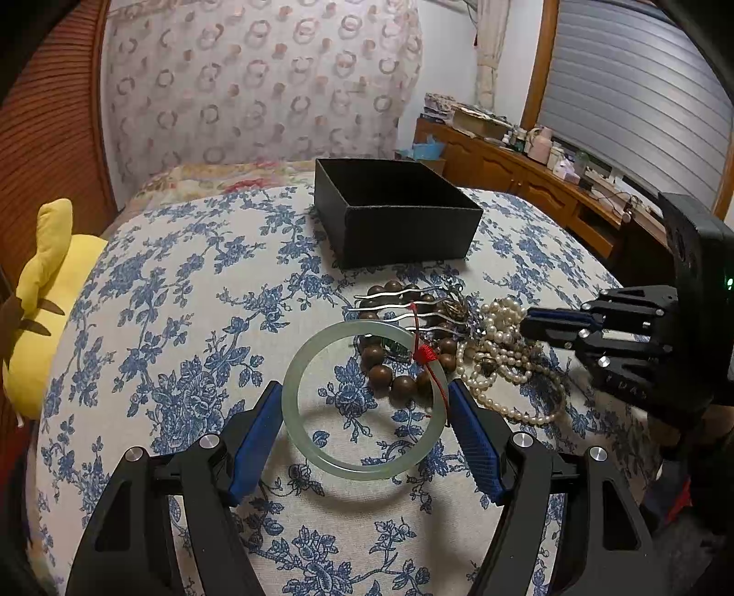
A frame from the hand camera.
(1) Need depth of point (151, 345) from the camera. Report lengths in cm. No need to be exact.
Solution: About 15cm from the camera.
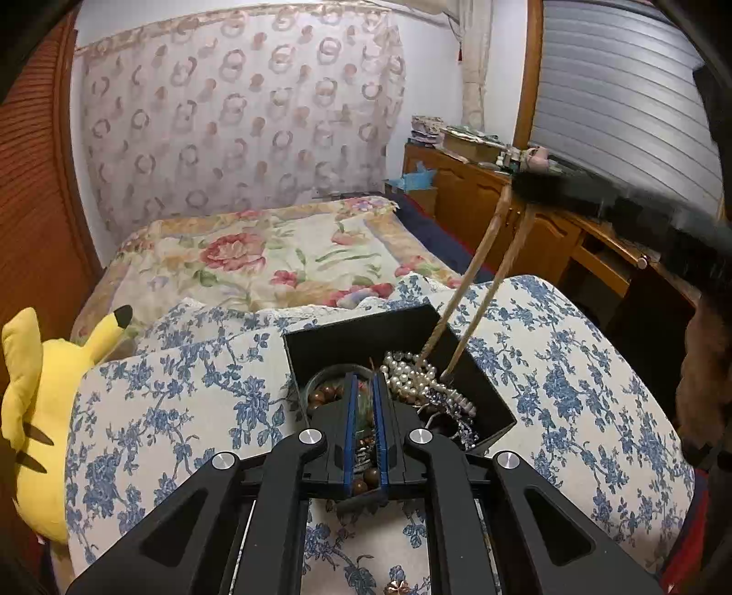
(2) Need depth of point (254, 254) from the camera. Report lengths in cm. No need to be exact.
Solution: About 93cm from the camera.
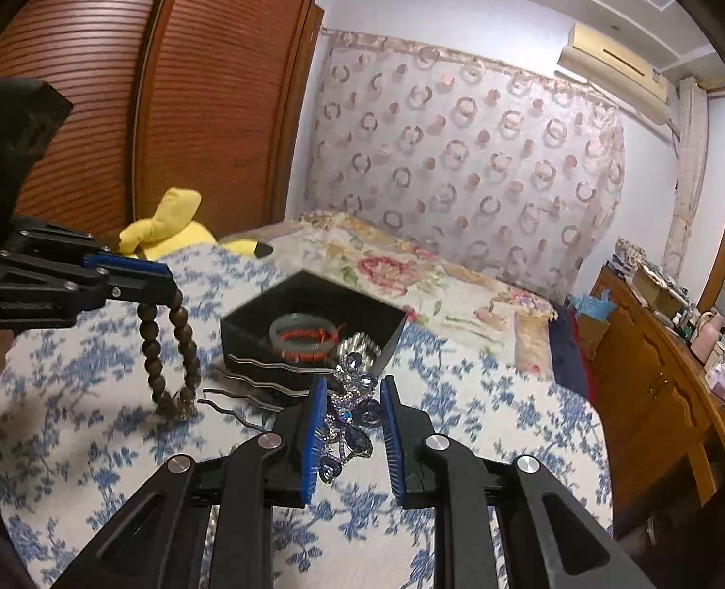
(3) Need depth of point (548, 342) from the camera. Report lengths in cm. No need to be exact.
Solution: About 99cm from the camera.
